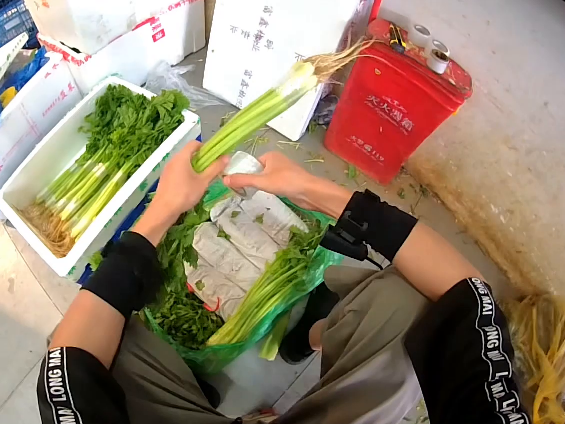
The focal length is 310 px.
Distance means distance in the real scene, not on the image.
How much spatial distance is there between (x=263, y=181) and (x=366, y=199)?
5.53 inches

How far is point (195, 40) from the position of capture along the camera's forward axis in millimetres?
1193

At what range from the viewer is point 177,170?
0.395m

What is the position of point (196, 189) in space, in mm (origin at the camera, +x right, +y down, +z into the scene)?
(-116, -32, 403)

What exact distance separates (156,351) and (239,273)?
1.318 ft

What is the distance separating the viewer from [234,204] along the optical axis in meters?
0.835

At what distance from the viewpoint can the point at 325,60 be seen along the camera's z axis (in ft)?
1.405

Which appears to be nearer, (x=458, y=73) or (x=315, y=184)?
(x=315, y=184)

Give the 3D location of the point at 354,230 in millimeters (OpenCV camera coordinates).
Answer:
(93, 23, 388)

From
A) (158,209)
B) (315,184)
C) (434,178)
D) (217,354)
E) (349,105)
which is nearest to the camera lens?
(158,209)

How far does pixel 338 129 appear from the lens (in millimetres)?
1014

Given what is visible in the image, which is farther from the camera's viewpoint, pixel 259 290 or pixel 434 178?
pixel 434 178

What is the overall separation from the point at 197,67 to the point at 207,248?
88.0cm

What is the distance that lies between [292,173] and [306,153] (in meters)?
0.702

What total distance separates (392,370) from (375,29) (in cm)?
76.3

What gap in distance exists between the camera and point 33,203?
0.809 meters

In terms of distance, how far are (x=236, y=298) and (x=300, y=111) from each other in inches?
25.54

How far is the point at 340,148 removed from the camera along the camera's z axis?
3.486 ft

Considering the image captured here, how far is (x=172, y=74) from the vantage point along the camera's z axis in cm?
104.1

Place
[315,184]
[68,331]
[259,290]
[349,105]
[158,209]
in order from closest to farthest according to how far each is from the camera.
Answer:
[68,331]
[158,209]
[315,184]
[259,290]
[349,105]

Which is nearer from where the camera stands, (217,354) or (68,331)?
(68,331)

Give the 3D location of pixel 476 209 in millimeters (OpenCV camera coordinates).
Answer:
(752, -24, 1009)

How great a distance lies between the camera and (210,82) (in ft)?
3.619
